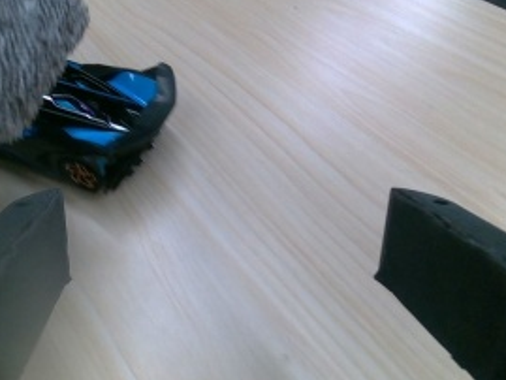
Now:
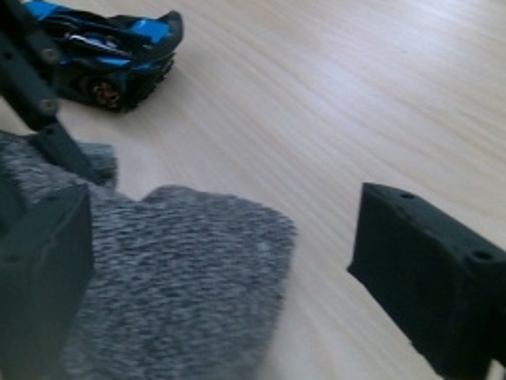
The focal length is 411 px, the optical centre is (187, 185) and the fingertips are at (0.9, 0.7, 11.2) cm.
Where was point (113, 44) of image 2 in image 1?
[90, 108]
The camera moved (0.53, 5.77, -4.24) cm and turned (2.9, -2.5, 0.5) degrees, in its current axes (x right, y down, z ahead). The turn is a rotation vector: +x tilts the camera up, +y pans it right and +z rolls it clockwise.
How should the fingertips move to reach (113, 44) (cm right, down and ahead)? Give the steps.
Same point in image 1: (90, 108)
Lens distortion: small
With the camera's turn undone = (90, 108) rotated by (-2.9, 2.5, -0.5) degrees = (109, 131)
Parallax in y = 131 - 44 = 87 px
Pixels from centre = 131 - 185 = -54 px
Depth = (focal length × move down - pixels from centre × move ahead) / parallax = (411 × 5.77 - (-54) × (-4.24)) / 87 = (2371.47 - 228.96) / 87 = 2142.51 / 87 = 24.6 cm
Right of the camera = (x - centre x) × depth / focal length = (113 - 187) × 24.6 / 411 = -4.4 cm
Down from the camera = (y - centre y) × depth / focal length = (44 - 185) × 24.6 / 411 = -8.4 cm
From the fingertips = (right, down, depth) - fingertips = (-4.4, -8.4, 24.6) - (0.9, 0.7, 11.2) = (-5.3, -9.1, 13.4) cm
Between the fingers? no
